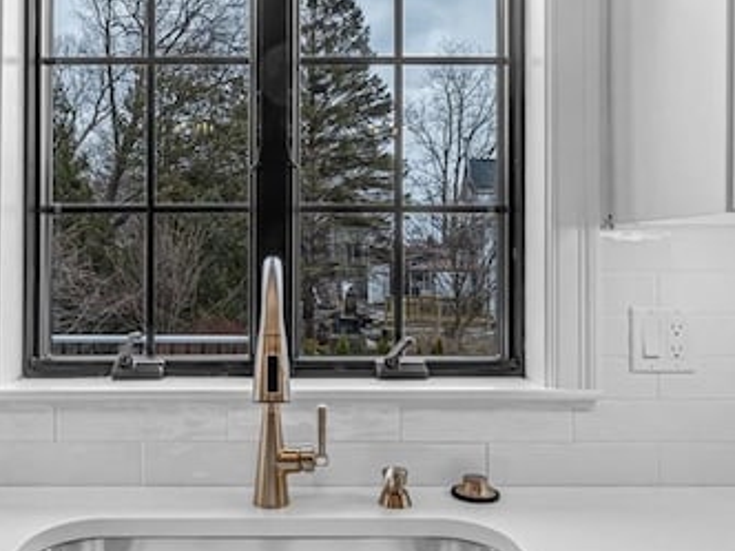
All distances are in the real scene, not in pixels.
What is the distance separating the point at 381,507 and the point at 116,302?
698 millimetres

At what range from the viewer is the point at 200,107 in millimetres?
1800

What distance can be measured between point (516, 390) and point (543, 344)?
0.37 feet

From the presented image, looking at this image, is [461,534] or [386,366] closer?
[461,534]

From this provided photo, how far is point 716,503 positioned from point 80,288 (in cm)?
126

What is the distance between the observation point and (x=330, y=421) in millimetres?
1640

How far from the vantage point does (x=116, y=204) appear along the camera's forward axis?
1.78 m

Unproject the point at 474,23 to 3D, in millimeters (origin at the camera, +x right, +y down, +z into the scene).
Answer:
(223, -534, 1876)

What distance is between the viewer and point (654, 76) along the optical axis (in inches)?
57.8

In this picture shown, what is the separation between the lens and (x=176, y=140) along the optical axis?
179 centimetres

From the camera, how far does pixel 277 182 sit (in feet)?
5.85

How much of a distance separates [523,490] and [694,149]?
27.6 inches

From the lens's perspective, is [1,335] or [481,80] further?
[481,80]

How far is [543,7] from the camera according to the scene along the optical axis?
1.71 m

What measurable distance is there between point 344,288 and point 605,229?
52 centimetres

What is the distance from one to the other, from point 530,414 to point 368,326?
373 mm

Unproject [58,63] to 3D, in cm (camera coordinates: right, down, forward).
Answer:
(-65, -44, 176)

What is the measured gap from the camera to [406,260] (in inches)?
73.2

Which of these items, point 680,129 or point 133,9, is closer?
point 680,129

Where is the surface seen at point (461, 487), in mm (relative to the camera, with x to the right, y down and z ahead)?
(160, 370, 1581)

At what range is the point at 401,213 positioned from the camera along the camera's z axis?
72.7 inches
